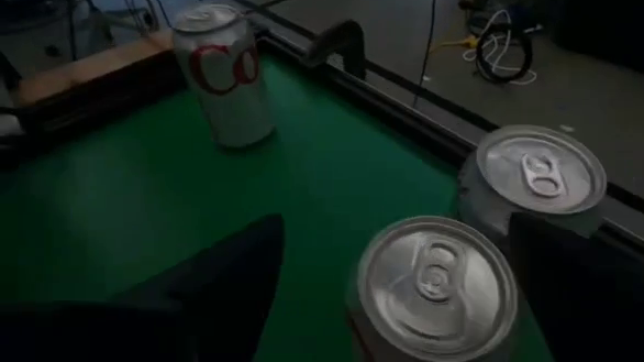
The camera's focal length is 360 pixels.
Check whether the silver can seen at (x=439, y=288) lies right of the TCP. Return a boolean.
true
